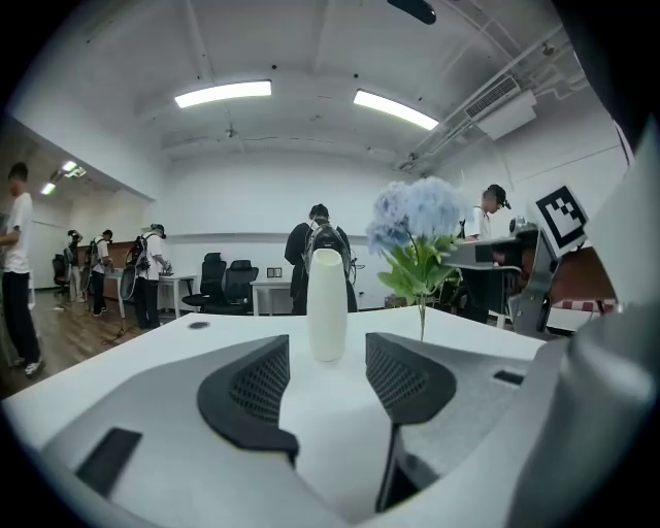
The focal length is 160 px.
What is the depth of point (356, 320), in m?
0.481
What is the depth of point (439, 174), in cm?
267.8
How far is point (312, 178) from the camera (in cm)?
258.6
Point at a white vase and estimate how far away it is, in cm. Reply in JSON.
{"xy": [326, 290], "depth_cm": 24.5}
